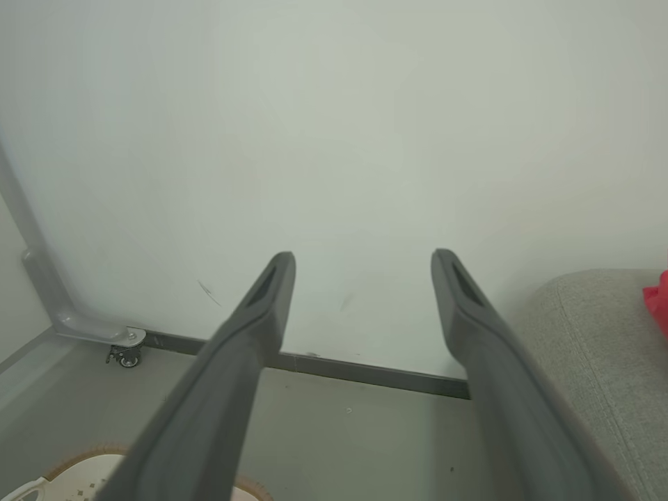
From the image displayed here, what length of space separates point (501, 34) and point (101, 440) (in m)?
0.822

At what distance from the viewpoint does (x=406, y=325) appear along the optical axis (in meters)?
0.572

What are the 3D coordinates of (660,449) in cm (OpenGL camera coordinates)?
(20.7, -12.7, -20.4)

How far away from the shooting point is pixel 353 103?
41.8 cm

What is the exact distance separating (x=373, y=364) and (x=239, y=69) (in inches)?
20.49

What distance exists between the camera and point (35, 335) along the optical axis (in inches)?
26.87

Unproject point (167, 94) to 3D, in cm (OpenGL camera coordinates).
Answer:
(-22.8, 21.4, -47.2)

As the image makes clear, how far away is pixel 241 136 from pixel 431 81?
25.7 cm

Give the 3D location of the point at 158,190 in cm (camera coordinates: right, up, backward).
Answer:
(-28.1, 9.7, -55.7)

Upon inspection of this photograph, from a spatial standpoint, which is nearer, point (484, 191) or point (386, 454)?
point (484, 191)

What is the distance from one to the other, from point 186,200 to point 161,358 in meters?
0.387

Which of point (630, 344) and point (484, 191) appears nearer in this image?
point (630, 344)

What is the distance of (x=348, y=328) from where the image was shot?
0.607 metres

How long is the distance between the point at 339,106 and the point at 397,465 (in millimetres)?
531

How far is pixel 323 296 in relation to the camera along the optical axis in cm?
58.2

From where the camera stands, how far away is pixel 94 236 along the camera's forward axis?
2.108 ft

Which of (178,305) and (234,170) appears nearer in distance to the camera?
(234,170)

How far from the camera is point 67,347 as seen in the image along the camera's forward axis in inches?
30.15

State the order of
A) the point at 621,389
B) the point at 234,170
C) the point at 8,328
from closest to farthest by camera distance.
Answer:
1. the point at 621,389
2. the point at 234,170
3. the point at 8,328

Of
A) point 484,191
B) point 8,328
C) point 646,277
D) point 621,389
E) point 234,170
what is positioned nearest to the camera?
point 621,389

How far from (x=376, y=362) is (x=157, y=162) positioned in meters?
0.499

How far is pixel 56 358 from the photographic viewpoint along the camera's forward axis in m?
0.742

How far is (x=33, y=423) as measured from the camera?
0.617 m
